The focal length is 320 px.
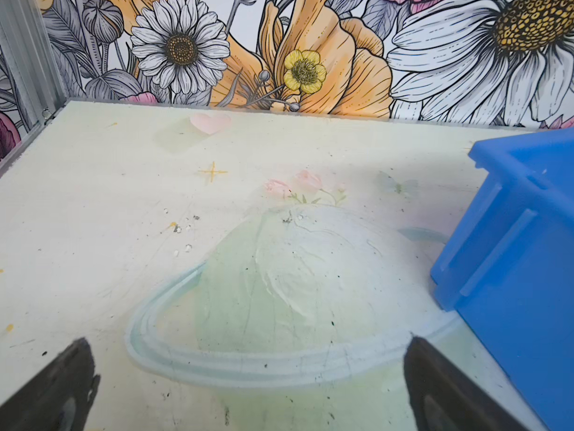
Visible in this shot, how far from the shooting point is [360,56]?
41.7cm

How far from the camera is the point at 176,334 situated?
21.0cm

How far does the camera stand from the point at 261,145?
0.367m

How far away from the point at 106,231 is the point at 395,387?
0.782ft

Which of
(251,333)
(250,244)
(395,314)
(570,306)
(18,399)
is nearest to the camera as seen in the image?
(18,399)

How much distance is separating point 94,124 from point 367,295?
34.6cm

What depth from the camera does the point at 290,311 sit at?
232 mm

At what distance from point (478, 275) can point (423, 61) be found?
0.317 meters

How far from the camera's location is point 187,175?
31.8cm

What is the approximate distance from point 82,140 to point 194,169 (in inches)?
5.36

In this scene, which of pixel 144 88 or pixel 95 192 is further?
pixel 144 88

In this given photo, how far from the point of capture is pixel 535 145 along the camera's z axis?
0.206m

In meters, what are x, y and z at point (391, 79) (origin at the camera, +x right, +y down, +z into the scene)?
(0.143, -0.178, 0.441)

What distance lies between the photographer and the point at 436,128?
0.438 metres

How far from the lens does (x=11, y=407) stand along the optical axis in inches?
2.64

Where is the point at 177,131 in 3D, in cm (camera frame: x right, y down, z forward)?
(-13.4, -9.5, 36.3)

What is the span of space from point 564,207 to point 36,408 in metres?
0.214

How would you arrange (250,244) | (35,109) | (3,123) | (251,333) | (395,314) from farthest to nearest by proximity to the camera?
1. (35,109)
2. (3,123)
3. (250,244)
4. (395,314)
5. (251,333)

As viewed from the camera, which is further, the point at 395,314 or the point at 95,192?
the point at 95,192

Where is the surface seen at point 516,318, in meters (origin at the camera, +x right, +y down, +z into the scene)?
(0.133, 0.054, 0.209)

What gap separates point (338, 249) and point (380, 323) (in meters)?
0.062

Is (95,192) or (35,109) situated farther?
(35,109)

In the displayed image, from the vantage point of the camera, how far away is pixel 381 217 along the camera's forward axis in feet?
1.021
